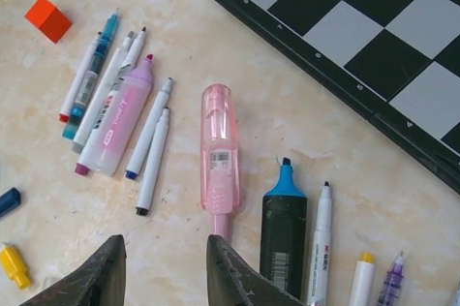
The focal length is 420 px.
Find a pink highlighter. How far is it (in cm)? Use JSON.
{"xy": [218, 130], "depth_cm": 28.1}
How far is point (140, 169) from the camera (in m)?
0.318
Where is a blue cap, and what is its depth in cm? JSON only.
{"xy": [284, 190], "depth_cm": 26.5}
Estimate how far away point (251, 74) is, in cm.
30.9
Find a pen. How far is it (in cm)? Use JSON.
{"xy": [144, 141], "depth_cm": 31.6}
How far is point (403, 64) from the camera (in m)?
0.253
